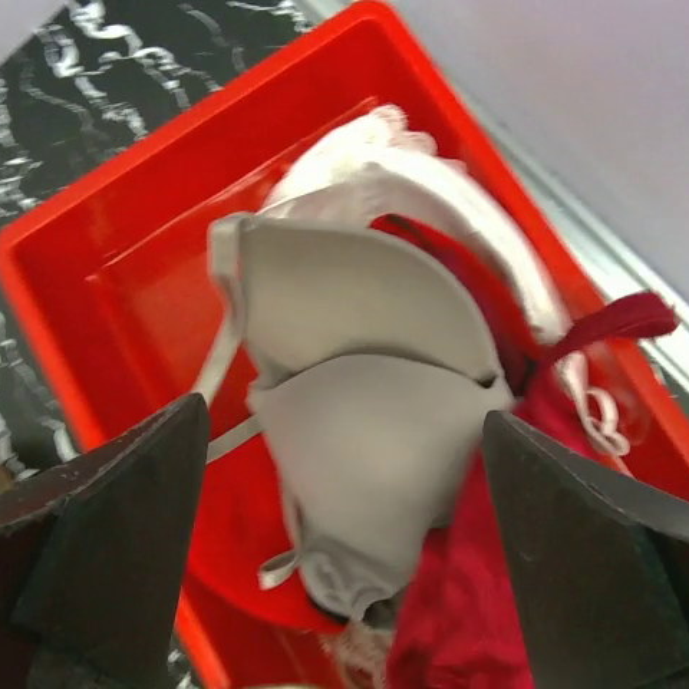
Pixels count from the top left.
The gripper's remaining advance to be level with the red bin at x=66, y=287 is one hundred ninety-eight millimetres.
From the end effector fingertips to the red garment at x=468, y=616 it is one hundred sixty-five millimetres.
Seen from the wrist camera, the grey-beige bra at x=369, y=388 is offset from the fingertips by fourteen millimetres right.
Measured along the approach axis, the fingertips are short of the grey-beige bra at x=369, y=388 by eighty-four millimetres.
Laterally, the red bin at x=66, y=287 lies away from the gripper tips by one hundred eighty-eight millimetres left.
